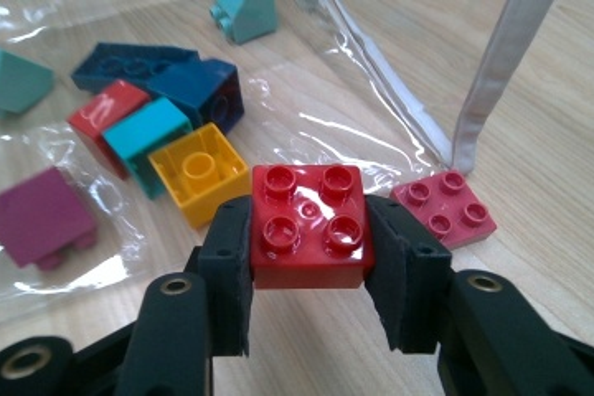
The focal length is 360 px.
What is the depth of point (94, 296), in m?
0.144
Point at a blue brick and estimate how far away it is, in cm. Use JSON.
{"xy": [159, 122], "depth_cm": 14.9}
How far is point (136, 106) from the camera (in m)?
0.154
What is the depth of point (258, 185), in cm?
10.1
